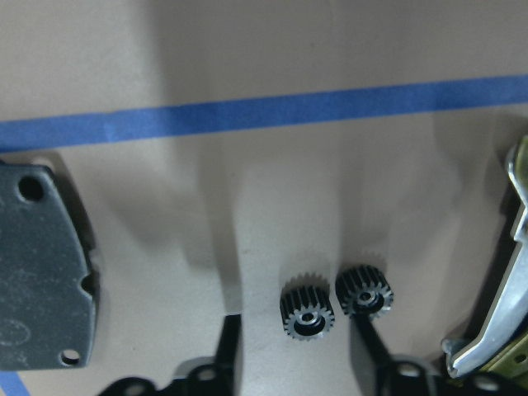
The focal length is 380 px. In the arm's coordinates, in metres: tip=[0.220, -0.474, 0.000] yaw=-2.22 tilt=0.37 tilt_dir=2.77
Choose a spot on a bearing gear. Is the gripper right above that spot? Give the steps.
Bearing gear: at (307, 311)
Spot straight below the gripper: (295, 336)
Offset right in the image ≈ 0.005 m
Offset up in the image ≈ 0.014 m
Image right, in the arm's axes = (cos(yaw), sin(yaw)) = (cos(-2.22), sin(-2.22)) = (-0.605, -0.797)
Image up, in the arm's axes = (-sin(yaw), cos(yaw)) = (0.797, -0.605)
Move = offset right × image right + offset up × image up = 0.005 × (-0.605, -0.797) + 0.014 × (0.797, -0.605) = (0.008, -0.012) m
New position = tip + move = (0.220, -0.474) + (0.008, -0.012) = (0.228, -0.486) m
Distance to move = √(0.008² + (-0.012)²) = 0.014 m
Lined up (within 0.02 m)? 0.014 < 0.02, so yes
